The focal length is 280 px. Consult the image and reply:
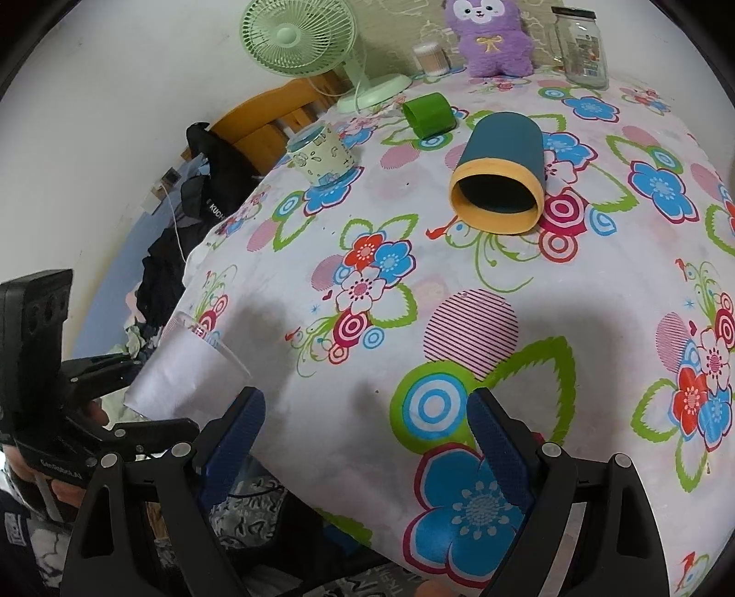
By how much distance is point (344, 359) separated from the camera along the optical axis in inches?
7.61

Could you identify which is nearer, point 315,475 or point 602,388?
point 602,388

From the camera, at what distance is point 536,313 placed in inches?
5.73

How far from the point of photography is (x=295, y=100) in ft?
1.961

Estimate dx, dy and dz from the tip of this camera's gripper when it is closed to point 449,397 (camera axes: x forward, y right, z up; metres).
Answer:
(0.020, 0.046, -0.010)

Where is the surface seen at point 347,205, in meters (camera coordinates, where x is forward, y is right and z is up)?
(0.283, -0.019, 0.115)

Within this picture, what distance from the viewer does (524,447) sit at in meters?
0.069

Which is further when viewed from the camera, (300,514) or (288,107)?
(288,107)

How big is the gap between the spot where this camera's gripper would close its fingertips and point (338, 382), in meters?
0.061

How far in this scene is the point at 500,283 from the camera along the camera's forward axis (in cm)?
16.5

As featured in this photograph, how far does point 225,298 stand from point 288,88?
634 mm

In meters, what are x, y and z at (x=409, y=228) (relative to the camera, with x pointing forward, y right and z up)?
(0.224, 0.037, 0.070)

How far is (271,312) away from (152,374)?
5.29 inches

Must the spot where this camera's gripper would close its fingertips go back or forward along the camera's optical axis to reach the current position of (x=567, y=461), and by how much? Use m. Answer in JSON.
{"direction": "back", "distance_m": 0.071}

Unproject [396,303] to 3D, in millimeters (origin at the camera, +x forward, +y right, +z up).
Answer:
(195, 22, 7)

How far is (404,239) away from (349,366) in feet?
0.356

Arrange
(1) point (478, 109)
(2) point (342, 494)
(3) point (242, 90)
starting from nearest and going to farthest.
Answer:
(2) point (342, 494)
(1) point (478, 109)
(3) point (242, 90)

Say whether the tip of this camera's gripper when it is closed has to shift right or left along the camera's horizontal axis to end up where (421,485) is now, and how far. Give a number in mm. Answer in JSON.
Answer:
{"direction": "right", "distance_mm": 29}

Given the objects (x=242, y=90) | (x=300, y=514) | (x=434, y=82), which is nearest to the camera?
(x=300, y=514)

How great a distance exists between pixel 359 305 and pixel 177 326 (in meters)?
0.131

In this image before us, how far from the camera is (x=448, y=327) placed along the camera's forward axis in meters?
0.169

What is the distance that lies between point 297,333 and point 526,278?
0.578ft

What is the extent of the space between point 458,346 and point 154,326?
1220 mm

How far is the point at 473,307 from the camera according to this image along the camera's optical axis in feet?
0.550

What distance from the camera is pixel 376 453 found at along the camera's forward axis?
5.95 inches

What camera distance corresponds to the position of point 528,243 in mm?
168

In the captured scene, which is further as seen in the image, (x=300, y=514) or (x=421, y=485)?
(x=300, y=514)
